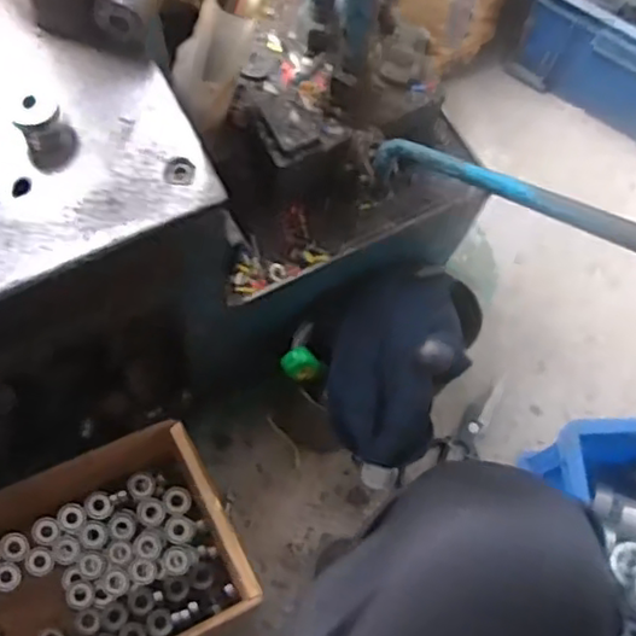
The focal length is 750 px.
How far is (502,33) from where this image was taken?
3.836 ft

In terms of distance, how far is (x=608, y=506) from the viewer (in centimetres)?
85.0

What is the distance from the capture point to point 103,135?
20.40 inches

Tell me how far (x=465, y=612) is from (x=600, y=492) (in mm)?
564

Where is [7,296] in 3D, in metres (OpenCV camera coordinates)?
(-0.197, -0.012, 0.463)

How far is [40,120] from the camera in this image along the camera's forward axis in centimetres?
47.7

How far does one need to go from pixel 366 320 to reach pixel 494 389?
10.91 inches

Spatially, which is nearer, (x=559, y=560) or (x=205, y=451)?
(x=559, y=560)

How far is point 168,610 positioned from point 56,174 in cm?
47.0

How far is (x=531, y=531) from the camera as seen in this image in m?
0.377

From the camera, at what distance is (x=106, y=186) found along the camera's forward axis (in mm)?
498

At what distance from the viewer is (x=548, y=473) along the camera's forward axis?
32.61 inches

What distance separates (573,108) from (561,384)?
413mm

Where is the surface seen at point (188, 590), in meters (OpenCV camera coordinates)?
(-0.140, 0.297, 0.768)

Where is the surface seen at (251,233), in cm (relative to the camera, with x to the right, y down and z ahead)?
(-6.3, -7.1, 68.8)

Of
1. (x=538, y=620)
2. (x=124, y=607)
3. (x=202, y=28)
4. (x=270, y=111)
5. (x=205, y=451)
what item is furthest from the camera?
(x=205, y=451)

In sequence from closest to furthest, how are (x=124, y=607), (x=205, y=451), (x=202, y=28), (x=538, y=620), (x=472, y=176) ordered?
(x=538, y=620)
(x=472, y=176)
(x=202, y=28)
(x=124, y=607)
(x=205, y=451)

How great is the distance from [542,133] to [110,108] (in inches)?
29.62

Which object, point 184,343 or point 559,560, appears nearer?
point 559,560

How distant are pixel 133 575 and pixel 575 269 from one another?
27.20 inches

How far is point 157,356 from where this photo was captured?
0.689 m

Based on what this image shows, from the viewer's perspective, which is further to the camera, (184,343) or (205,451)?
(205,451)

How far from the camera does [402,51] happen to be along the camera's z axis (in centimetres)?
67.3
